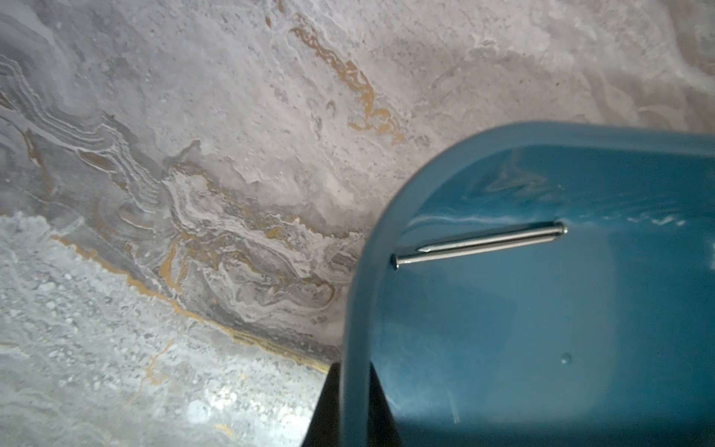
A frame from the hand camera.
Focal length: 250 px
The picture puts point (266, 204) at a depth of 0.115 m.
The distance between the lens and point (448, 330) is 0.120 m.
Point (221, 408) appears at a camera distance of 0.113 m.
The distance from the camera to point (562, 67) is 0.131 m.
